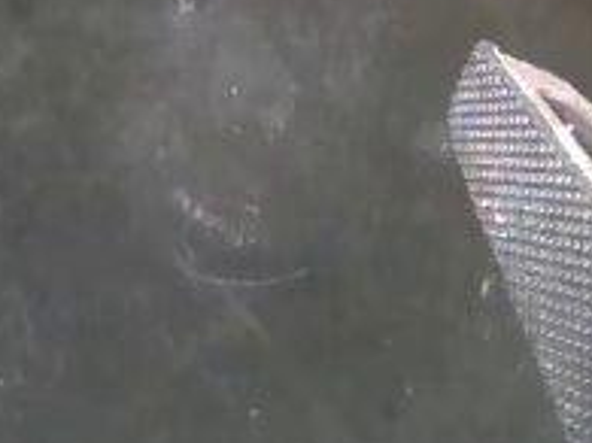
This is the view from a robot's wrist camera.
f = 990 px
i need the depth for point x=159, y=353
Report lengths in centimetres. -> 25.5 centimetres
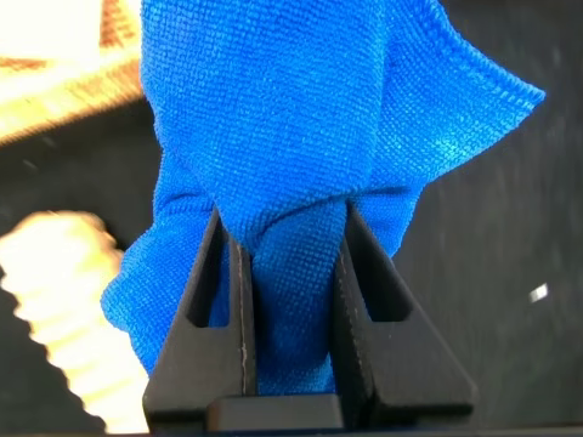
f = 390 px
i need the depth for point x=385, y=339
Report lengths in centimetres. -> 7.8 centimetres
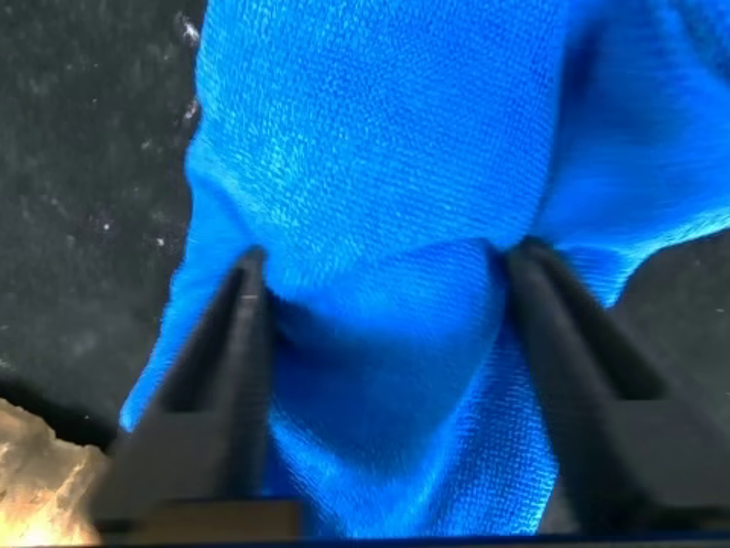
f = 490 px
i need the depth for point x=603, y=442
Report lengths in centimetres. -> 7.1 centimetres
